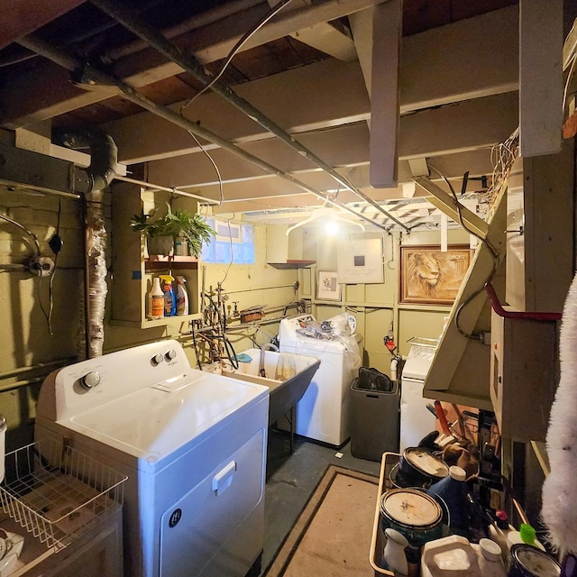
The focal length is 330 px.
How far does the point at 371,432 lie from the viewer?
10.2 ft

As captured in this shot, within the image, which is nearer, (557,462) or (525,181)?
(557,462)

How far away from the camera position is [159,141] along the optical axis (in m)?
1.52

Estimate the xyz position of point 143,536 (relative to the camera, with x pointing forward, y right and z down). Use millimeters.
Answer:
(1212, -527, 905)

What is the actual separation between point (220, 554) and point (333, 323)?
2480mm

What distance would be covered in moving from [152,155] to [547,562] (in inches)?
76.0

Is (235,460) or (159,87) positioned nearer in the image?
(159,87)

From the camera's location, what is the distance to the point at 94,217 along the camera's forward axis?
5.85ft

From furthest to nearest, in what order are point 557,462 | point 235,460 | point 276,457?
point 276,457
point 235,460
point 557,462

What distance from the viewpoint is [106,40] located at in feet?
2.85

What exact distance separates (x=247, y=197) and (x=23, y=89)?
4.12 ft

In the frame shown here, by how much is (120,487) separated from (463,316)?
143 centimetres

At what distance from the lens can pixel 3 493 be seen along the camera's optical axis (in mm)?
1368

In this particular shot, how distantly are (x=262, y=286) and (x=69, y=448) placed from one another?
99.4 inches

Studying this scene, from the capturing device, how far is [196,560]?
1407mm

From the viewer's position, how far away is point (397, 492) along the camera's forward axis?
117 cm

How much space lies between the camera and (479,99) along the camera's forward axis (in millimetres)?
1301

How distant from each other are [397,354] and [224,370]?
7.16ft

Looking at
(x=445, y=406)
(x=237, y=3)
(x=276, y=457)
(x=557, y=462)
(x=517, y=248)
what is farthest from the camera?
(x=276, y=457)

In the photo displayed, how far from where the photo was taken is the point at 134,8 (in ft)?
2.62

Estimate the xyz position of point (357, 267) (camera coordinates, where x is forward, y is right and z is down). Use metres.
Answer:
(4.22, 0.88, -0.27)

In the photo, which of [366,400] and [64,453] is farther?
[366,400]

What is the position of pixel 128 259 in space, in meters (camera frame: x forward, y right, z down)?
(2.03, -0.98, -0.18)
